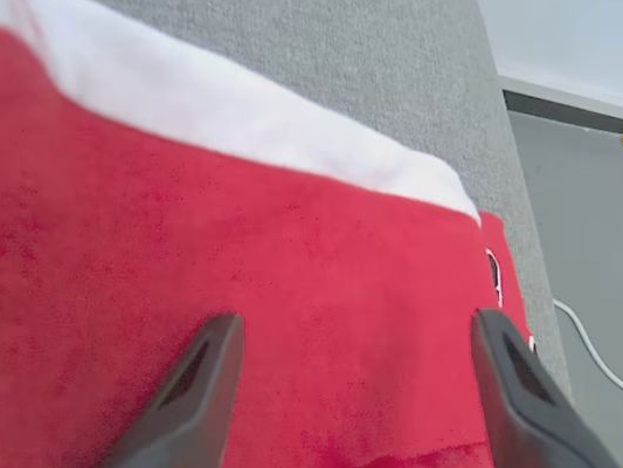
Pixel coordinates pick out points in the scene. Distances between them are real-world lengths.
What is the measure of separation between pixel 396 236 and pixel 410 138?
0.057m

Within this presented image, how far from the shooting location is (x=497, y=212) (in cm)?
23.8

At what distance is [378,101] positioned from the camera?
0.235 m

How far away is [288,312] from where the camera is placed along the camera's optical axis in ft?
0.533

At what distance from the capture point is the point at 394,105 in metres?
0.239

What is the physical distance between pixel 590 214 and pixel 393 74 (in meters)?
0.643

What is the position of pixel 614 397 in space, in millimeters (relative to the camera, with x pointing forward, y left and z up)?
(653, -375, -199)

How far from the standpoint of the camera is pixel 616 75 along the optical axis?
68.9cm

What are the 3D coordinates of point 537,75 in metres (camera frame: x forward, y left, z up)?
(0.695, -0.273, 0.192)

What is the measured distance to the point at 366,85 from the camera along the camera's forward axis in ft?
0.775

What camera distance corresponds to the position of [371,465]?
154 millimetres

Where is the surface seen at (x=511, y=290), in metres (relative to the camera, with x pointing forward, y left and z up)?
(0.217, -0.078, -0.022)

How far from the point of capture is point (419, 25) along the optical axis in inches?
10.75

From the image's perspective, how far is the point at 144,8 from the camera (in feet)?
0.670
